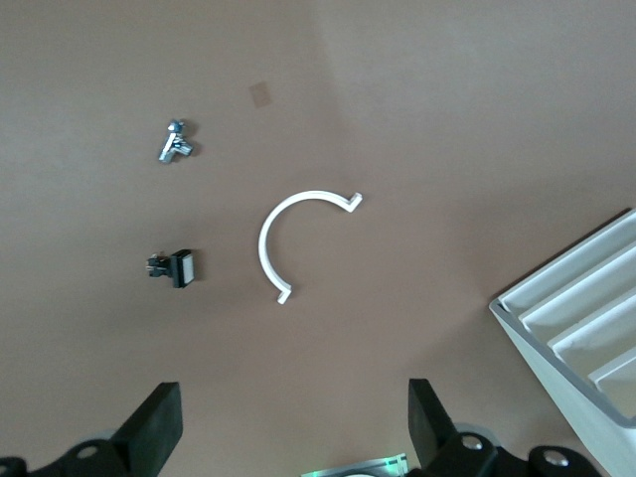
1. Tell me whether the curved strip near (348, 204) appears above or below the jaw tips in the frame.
above
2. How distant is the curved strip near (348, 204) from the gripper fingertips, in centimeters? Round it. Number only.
40
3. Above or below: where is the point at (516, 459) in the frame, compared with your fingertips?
below
